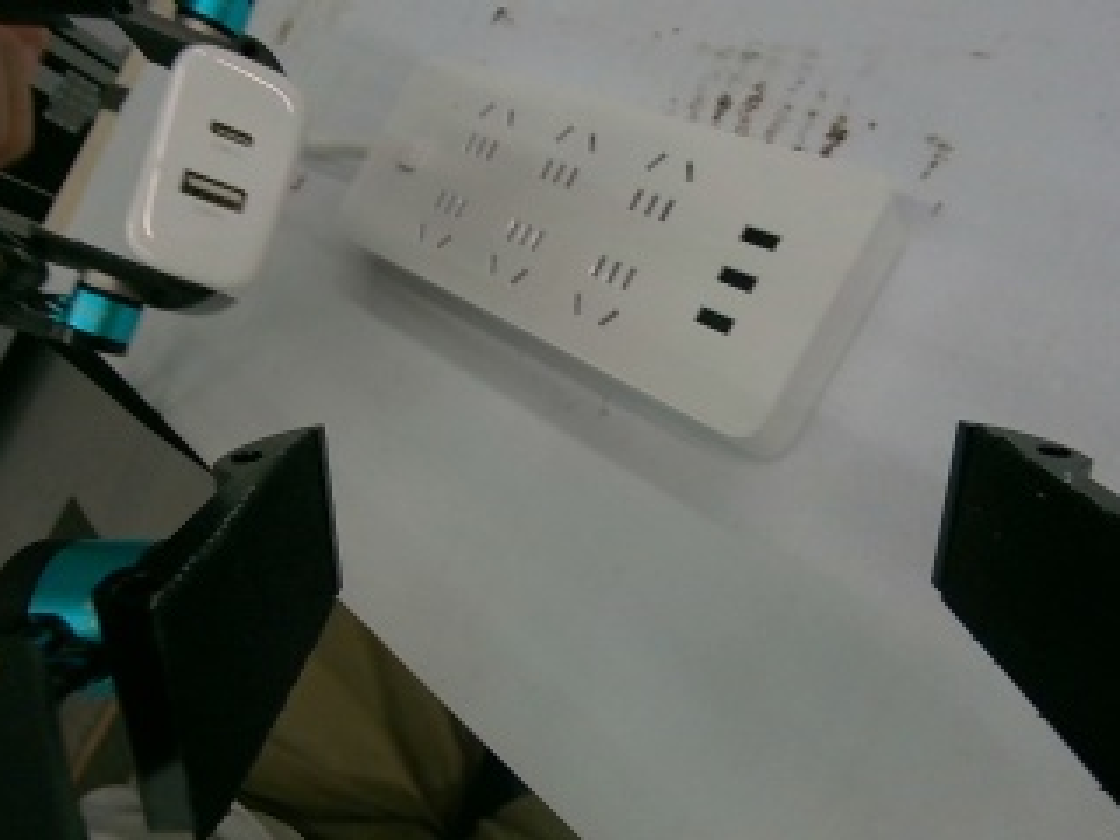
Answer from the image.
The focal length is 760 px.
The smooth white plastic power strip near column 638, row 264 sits 0.244 m from the camera.
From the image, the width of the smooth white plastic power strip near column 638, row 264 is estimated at 0.084 m.
